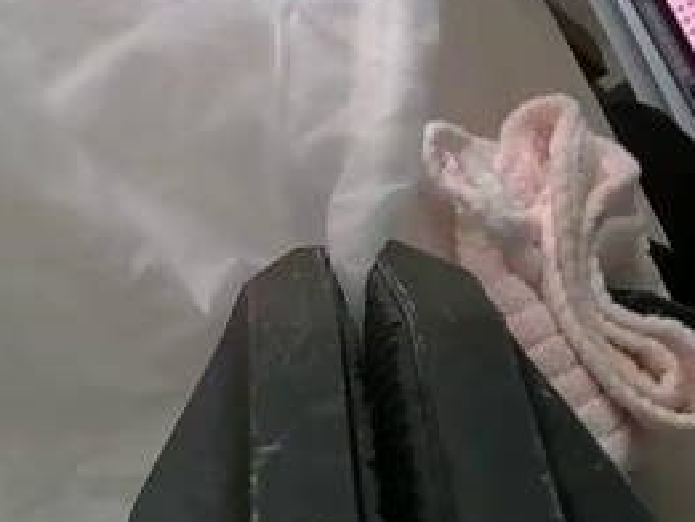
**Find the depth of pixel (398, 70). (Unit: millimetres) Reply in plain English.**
That's 97 millimeters.

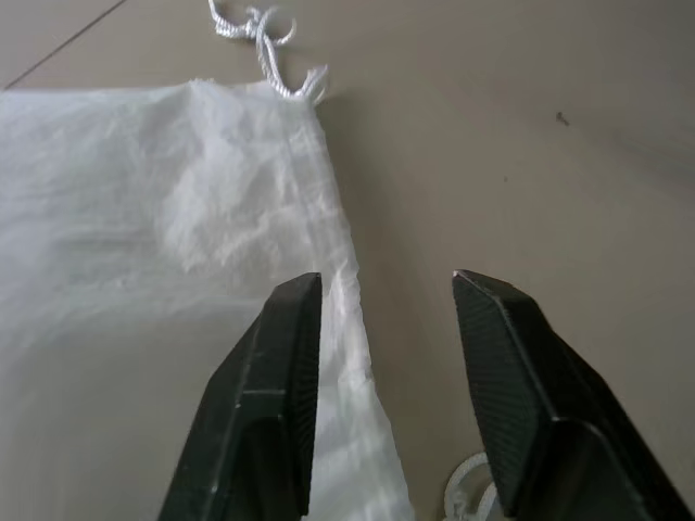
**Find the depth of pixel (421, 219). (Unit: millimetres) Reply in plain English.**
That's 169 millimeters.

